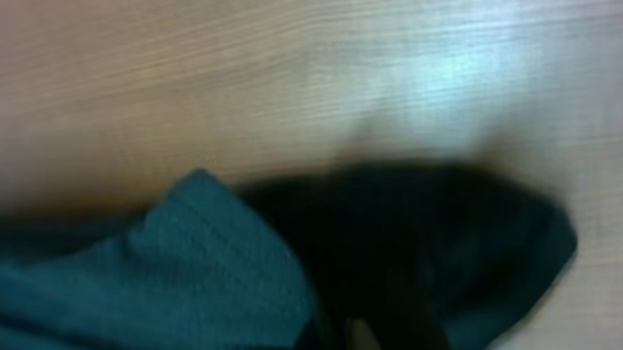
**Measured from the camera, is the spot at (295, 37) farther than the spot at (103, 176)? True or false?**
False.

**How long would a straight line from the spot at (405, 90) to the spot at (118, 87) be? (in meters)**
0.222 metres.

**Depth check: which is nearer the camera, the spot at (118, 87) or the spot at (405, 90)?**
The spot at (405, 90).

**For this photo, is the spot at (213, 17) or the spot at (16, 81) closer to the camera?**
The spot at (213, 17).

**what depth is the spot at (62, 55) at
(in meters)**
0.348 metres.

